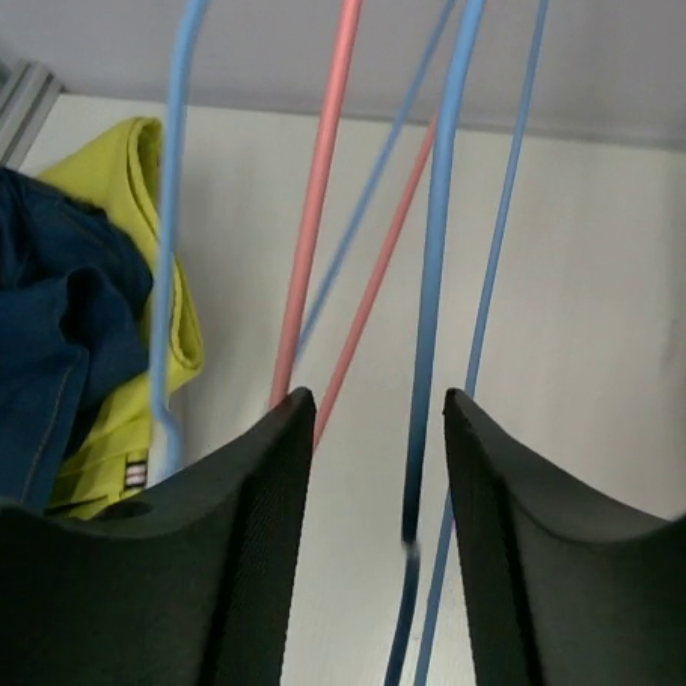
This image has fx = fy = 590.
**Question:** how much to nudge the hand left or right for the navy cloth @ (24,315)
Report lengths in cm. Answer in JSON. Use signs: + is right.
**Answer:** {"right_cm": -25.6}

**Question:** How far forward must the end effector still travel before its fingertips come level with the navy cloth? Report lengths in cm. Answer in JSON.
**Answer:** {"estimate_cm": 18.9}

